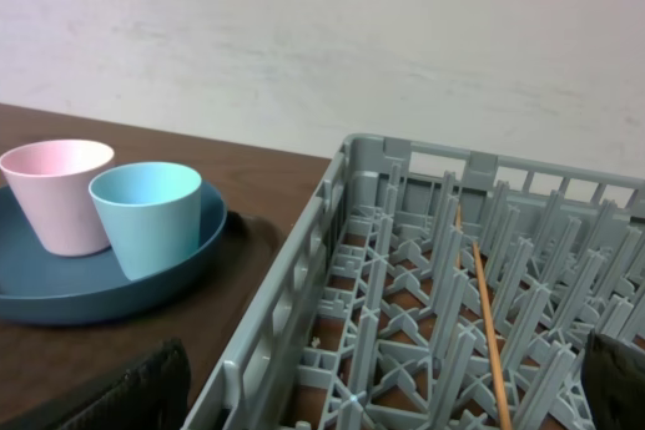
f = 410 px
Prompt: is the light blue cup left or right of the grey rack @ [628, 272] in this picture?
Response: Left.

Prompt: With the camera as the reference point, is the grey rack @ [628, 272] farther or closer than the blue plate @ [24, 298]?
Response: Farther.

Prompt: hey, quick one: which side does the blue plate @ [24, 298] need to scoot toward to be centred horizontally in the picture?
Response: Right.

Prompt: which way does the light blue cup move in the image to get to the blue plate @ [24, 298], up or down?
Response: Down.

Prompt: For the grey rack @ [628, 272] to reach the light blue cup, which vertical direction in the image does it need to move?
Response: Up.

